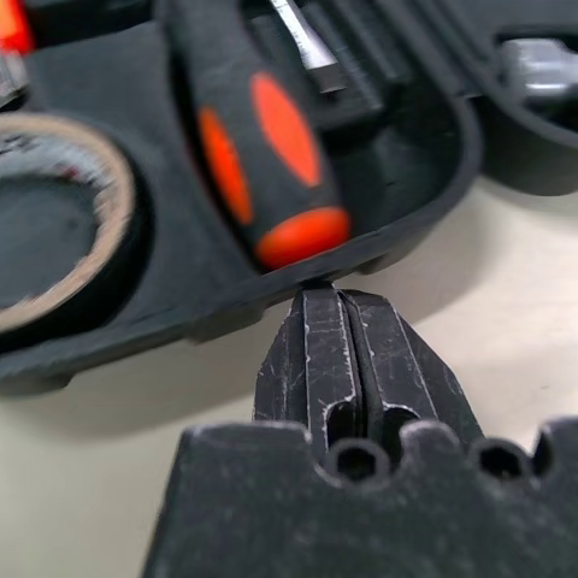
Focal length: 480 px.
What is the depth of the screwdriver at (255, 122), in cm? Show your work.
Actual span ≈ 2.5 cm
Endpoints: (202, 144), (296, 106)
Span in the image = √((296 - 202)² + (144 - 106)²) = 101 px
Distance from the camera = focal length × actual span / span in the image = 480 × 2.5 / 101 = 11.9 cm
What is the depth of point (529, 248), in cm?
13.1
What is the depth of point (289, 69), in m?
0.133
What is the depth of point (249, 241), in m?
0.111
